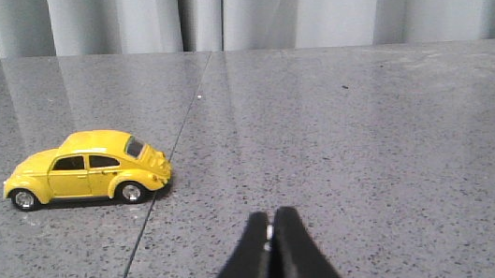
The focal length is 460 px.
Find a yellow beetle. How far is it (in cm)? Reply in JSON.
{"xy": [105, 162], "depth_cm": 30.2}
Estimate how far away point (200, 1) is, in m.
0.667
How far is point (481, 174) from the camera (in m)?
0.329
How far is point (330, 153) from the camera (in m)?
0.367
